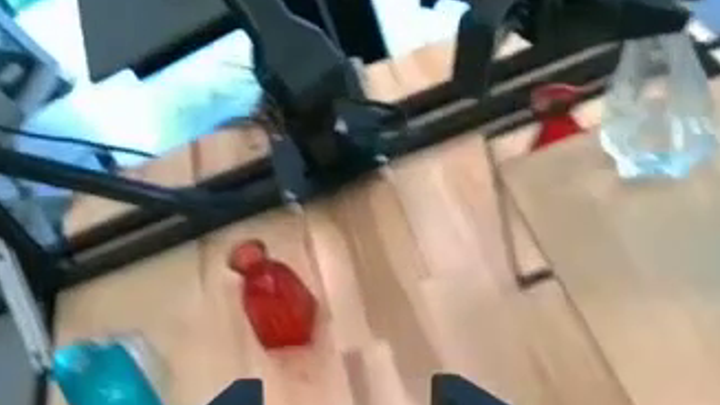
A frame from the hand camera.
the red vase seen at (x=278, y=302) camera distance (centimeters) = 65.2
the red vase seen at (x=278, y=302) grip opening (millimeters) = 57
